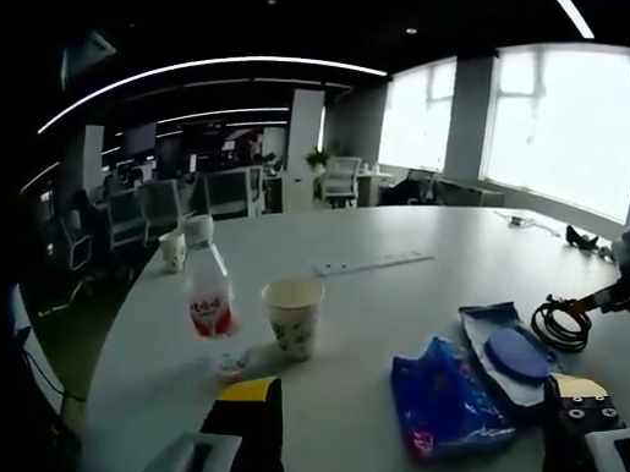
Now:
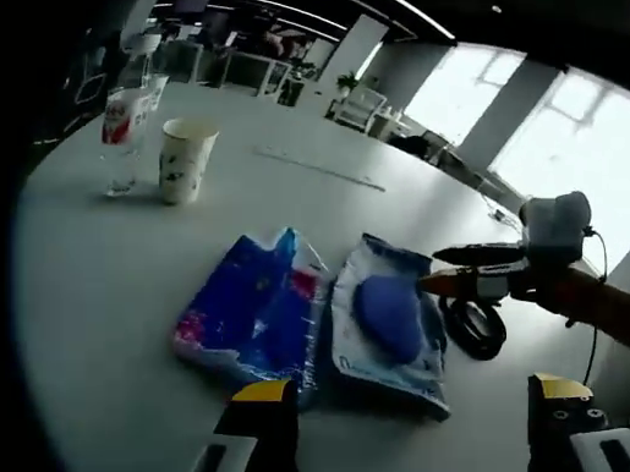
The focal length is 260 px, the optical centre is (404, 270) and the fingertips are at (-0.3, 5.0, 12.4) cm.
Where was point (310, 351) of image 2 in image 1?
[494, 407]
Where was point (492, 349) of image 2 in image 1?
[583, 340]
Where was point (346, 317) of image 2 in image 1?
[496, 374]
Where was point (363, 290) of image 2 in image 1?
[493, 350]
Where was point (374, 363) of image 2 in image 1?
[533, 391]
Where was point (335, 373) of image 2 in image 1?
[523, 409]
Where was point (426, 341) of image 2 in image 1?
[545, 361]
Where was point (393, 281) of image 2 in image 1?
[502, 333]
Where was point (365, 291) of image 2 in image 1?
[494, 351]
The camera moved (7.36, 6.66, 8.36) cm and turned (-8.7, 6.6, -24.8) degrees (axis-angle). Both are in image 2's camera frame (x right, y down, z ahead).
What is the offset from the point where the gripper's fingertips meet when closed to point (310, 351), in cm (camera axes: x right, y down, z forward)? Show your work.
Same point in image 1: (494, 407)
Lens distortion: too large to triangulate
Depth ≈ 17.6 cm
Right of the camera ≈ -7.0 cm
Down from the camera ≈ 6.0 cm
Offset = (right, down, depth) − fingertips = (-7.0, 6.0, 17.6) − (-0.3, 5.0, 12.4) = (-6.7, 1.0, 5.2) cm
Would closing now pinch that exact spot? no
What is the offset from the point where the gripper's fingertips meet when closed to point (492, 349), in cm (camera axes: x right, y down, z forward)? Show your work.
Same point in image 1: (583, 340)
Lens distortion: too large to triangulate
Depth ≈ 30.9 cm
Right of the camera ≈ 11.2 cm
Down from the camera ≈ 10.1 cm
Offset = (right, down, depth) − fingertips = (11.2, 10.1, 30.9) − (-0.3, 5.0, 12.4) = (11.5, 5.1, 18.5) cm
Would closing now pinch that exact spot? no
